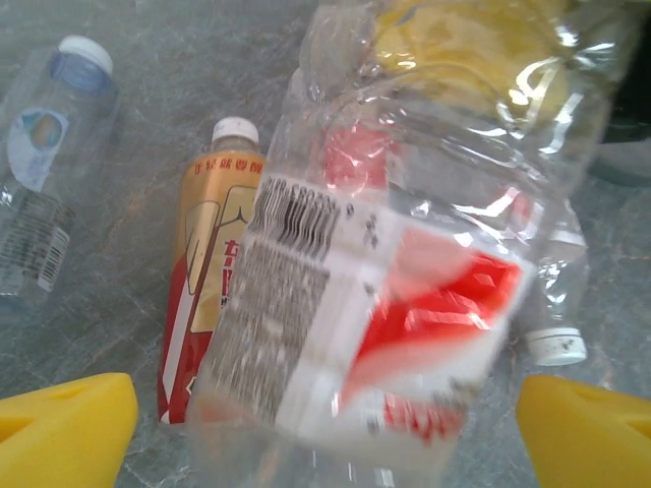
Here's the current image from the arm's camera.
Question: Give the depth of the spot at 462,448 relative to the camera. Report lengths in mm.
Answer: 241 millimeters

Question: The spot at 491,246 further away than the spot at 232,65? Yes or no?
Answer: no

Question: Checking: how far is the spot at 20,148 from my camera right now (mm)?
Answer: 218 millimeters

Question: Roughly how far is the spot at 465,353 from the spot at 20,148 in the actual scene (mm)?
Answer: 251 millimeters

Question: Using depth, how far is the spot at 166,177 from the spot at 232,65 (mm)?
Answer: 131 millimeters

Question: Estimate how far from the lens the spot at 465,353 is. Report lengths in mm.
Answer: 71 millimeters

